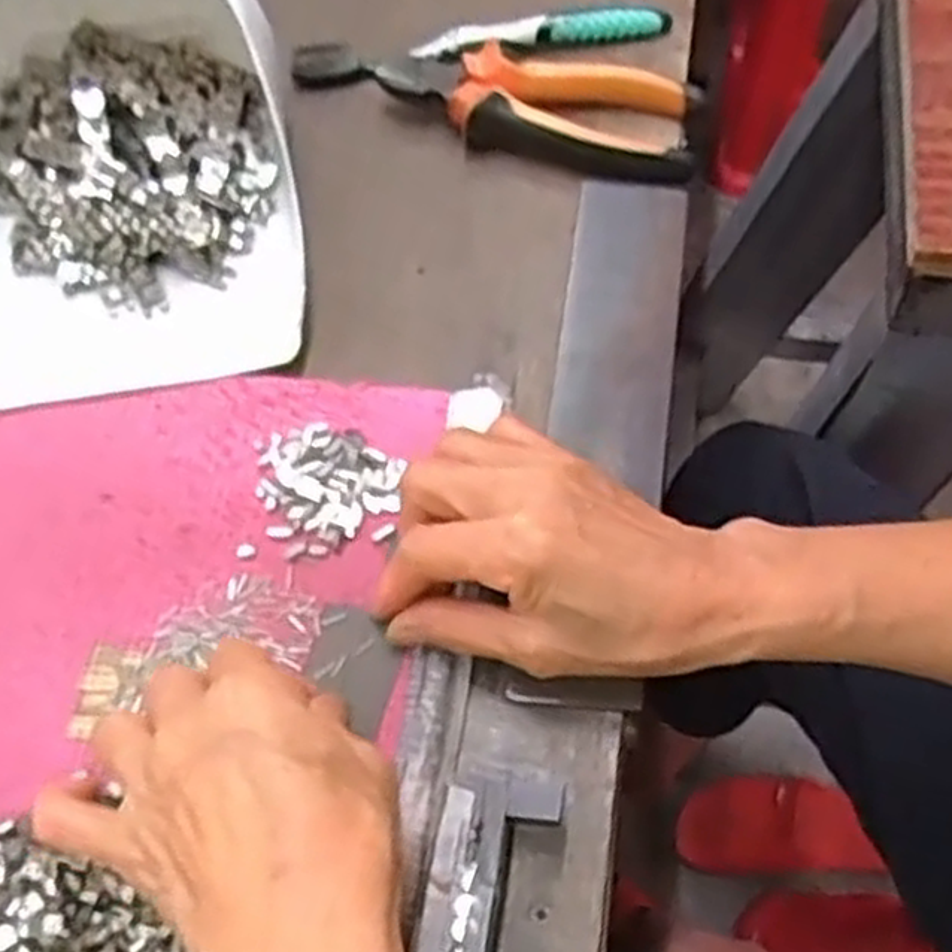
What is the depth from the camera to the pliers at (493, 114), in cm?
52.5
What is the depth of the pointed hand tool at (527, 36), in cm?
54.7
